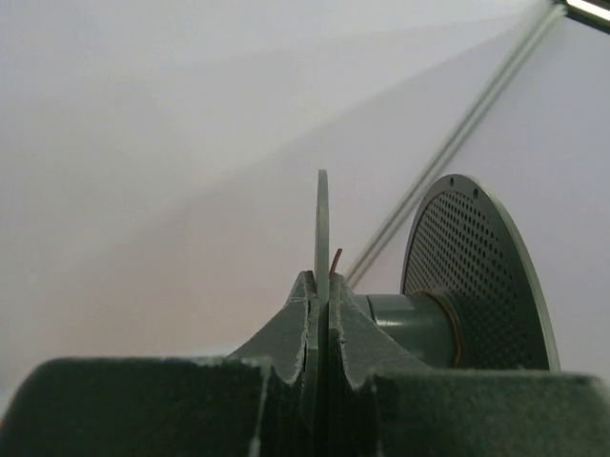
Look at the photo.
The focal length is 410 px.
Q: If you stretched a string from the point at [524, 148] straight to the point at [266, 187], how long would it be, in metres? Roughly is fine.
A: About 0.52 metres.
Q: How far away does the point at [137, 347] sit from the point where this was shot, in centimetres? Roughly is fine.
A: Close to 74 centimetres.
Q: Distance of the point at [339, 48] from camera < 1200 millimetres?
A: yes
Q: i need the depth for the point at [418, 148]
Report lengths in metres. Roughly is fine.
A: Depth: 0.84 metres.
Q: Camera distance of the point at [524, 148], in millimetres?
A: It's 790 millimetres away.
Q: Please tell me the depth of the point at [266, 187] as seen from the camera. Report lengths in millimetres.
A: Approximately 663 millimetres.
